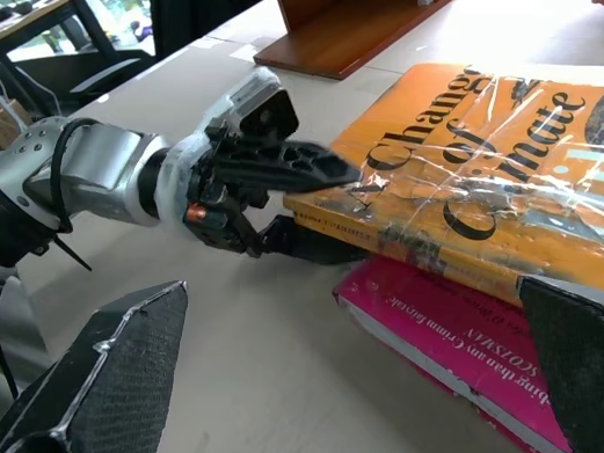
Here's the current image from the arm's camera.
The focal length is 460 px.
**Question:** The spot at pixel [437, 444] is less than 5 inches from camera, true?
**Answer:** No.

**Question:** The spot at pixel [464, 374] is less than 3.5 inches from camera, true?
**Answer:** No.

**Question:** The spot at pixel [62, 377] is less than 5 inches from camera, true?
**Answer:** Yes.

